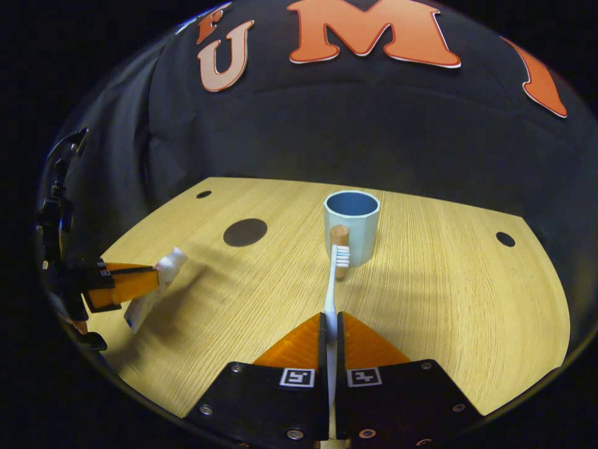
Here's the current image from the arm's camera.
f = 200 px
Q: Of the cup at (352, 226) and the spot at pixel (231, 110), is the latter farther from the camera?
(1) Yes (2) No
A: 1
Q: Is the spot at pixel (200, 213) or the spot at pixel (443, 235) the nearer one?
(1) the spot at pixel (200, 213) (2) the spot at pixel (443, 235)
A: 2
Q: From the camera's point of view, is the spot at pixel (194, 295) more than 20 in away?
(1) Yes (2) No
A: 2
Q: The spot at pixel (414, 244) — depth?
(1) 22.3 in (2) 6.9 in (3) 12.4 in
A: 3
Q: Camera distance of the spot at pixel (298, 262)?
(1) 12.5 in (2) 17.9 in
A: 1
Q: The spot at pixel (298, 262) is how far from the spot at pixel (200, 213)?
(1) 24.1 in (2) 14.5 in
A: 2
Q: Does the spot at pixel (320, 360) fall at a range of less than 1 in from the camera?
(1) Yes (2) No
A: 2
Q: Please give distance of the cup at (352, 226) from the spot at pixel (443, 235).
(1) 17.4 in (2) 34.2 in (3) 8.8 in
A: 3
